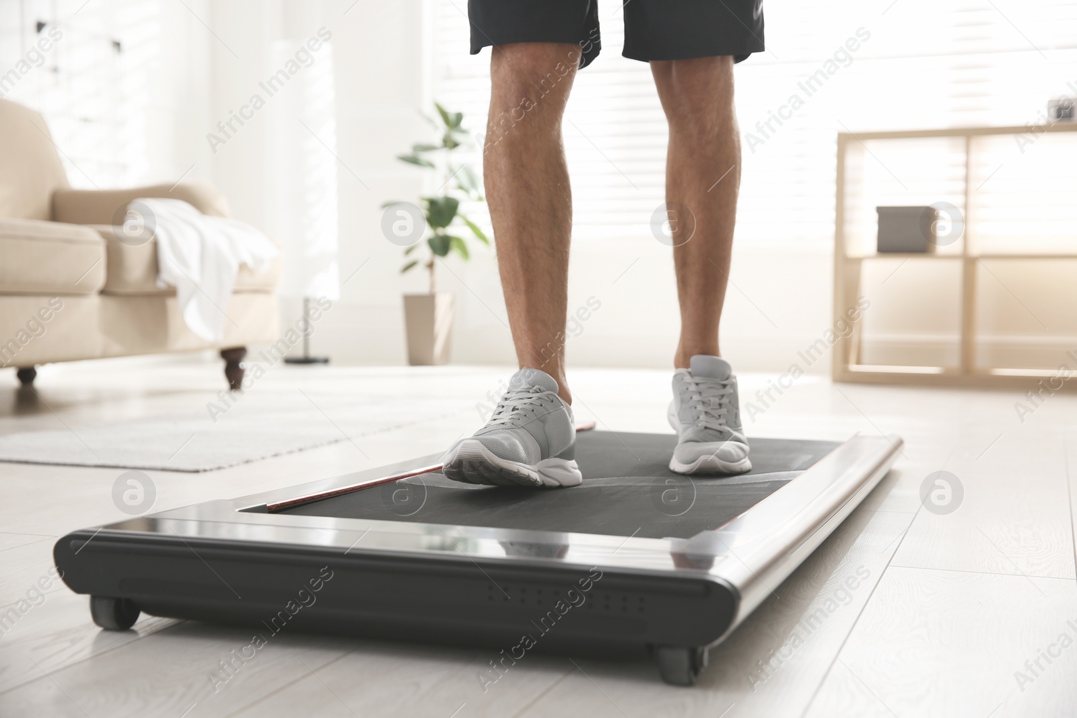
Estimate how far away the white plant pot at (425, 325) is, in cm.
457.4
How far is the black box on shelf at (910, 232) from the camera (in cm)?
362.7
